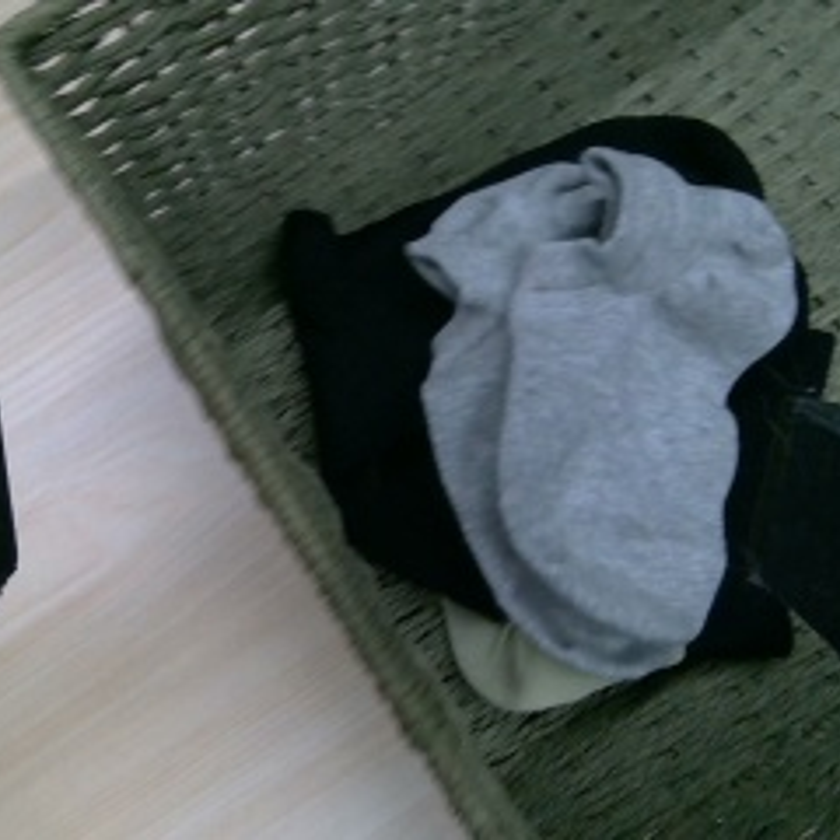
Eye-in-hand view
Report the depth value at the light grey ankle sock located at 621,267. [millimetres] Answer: 210 mm
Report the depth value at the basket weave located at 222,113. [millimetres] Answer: 231 mm
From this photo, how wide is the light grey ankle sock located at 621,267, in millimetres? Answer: 90 mm
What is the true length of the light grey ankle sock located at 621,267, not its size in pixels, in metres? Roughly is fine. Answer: 0.13 m
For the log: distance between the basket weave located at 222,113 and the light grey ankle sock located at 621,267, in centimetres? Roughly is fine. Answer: 13 cm
